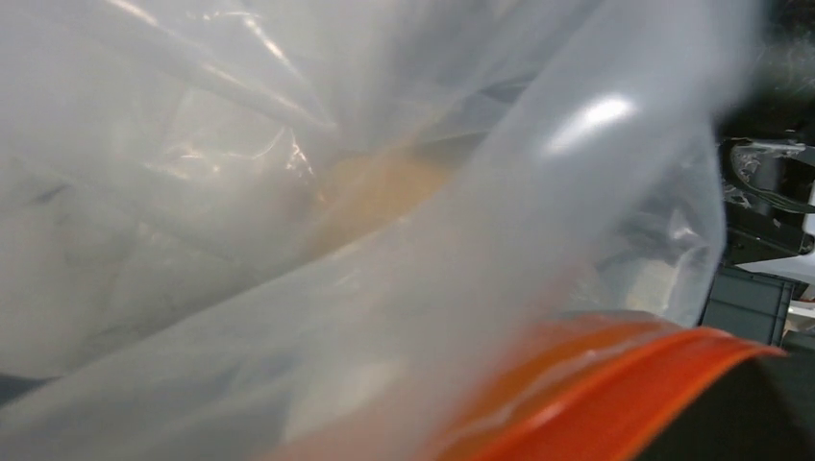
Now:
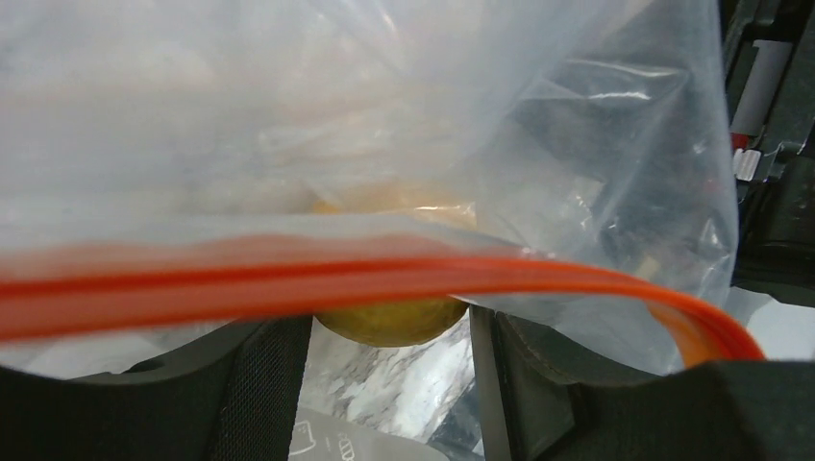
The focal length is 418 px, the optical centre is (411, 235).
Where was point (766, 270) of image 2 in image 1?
moved
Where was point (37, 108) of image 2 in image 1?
out of view
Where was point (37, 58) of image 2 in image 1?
out of view
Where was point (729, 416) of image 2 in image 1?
on the gripper
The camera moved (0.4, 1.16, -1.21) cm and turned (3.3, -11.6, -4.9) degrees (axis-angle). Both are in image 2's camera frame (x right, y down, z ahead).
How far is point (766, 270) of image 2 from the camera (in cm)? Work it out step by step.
Match in image 1: it moved, so can't triangulate
Depth ≈ 24.2 cm
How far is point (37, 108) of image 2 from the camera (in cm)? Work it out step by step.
Match in image 1: out of view, so can't triangulate
Depth ≈ 10.0 cm
